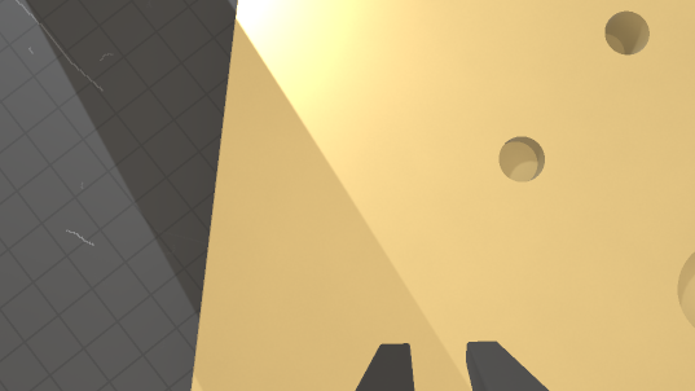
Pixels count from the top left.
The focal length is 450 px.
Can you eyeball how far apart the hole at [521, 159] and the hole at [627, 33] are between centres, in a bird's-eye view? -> 2.1 inches
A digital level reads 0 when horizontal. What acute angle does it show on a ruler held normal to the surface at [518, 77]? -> 90 degrees
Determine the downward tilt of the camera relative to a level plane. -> 82 degrees
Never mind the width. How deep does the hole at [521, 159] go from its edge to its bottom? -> 0.3 inches
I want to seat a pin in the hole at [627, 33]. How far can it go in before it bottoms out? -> 0.6 inches
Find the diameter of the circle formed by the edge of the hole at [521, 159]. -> 0.6 inches
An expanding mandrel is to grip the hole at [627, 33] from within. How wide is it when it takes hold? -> 0.6 inches
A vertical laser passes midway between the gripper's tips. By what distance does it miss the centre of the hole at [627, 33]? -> 4.5 inches
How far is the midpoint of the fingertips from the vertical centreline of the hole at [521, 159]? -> 2.4 inches
